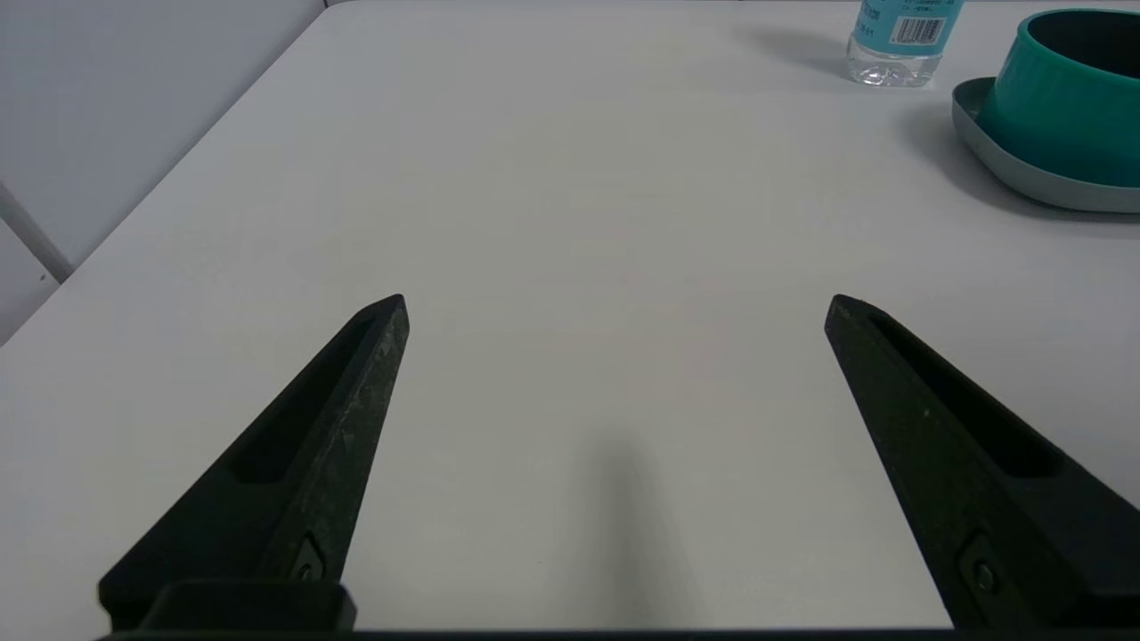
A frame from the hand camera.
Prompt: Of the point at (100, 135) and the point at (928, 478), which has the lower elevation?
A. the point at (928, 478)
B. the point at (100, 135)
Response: B

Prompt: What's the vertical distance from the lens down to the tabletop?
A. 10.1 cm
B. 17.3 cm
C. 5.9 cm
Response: B

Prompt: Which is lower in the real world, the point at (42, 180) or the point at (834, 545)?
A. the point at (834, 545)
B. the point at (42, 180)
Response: A

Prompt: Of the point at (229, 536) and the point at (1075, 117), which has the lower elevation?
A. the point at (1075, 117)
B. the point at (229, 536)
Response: A

